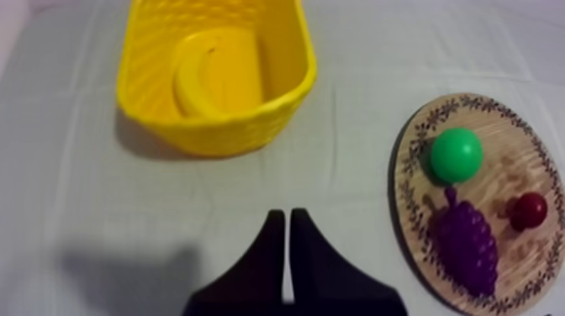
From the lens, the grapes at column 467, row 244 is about 0.302 m away.
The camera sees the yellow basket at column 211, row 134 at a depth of 0.288 m.
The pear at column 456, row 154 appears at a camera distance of 0.338 m.
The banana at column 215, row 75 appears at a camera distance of 0.412 m.
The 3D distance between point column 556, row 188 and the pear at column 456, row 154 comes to 0.251 m.
